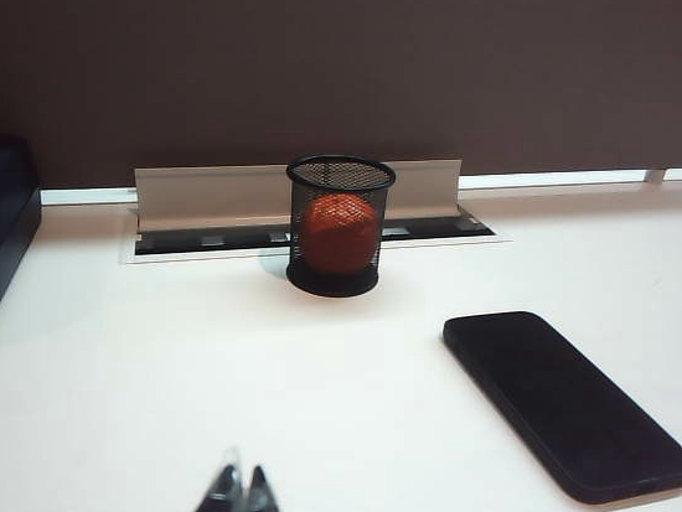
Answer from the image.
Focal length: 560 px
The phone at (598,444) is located 29 cm from the end effector's fingertips.
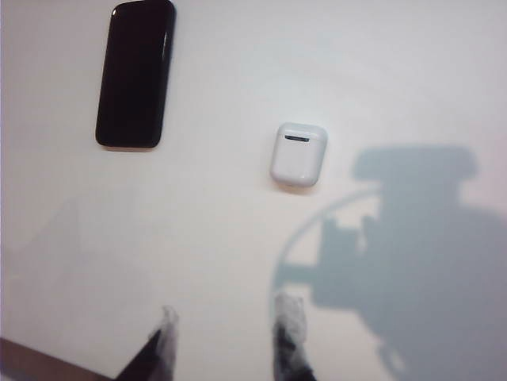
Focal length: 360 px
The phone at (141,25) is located 39 cm from the end effector's fingertips.
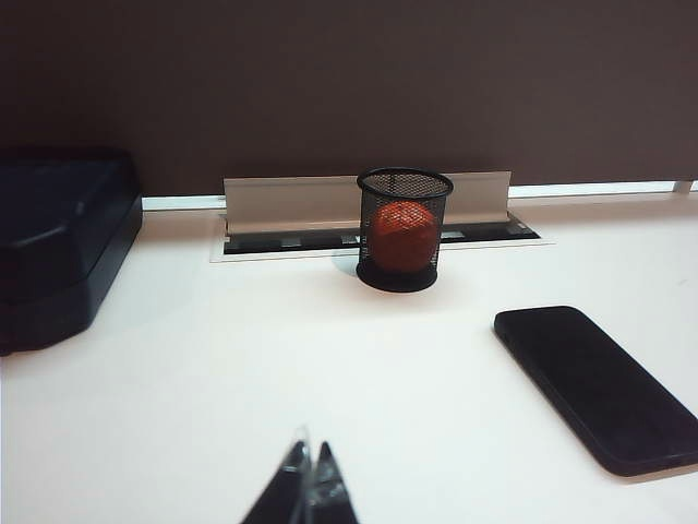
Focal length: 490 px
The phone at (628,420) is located 30 cm from the end effector's fingertips.
